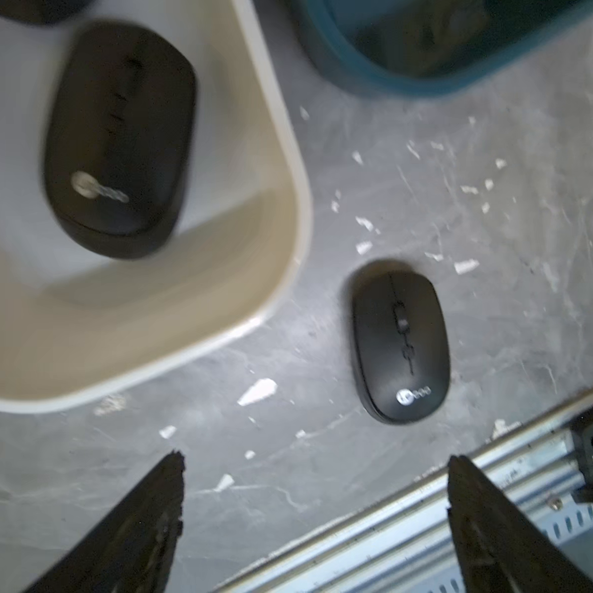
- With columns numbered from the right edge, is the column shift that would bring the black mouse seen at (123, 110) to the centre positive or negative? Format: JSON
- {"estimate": "negative"}
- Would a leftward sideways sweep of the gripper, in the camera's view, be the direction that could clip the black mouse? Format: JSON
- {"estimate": "yes"}
